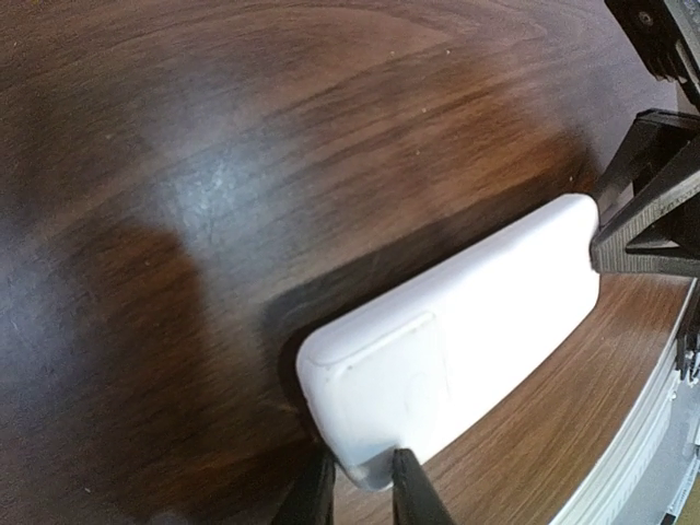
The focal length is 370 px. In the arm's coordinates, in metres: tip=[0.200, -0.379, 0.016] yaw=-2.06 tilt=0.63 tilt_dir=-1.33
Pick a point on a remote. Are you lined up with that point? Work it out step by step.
Remote: pixel (481, 312)
Spot straight below the gripper: (363, 464)
Offset right in the picture ≈ 0.032 m
Offset up in the picture ≈ 0.042 m
Picture right, in the arm's axes = (cos(yaw), sin(yaw)) = (cos(-2.06), sin(-2.06)) = (-0.470, -0.883)
Picture up, in the arm's axes = (-sin(yaw), cos(yaw)) = (0.883, -0.470)
Move = offset right × picture right + offset up × picture up = 0.032 × (-0.470, -0.883) + 0.042 × (0.883, -0.470) = (0.022, -0.048) m
Target = tip + move = (0.200, -0.379) + (0.022, -0.048) = (0.222, -0.427) m
Distance to move = √(0.022² + (-0.048)²) = 0.053 m
Lined up (within 0.02 m)? 0.053 ≥ 0.02, so no
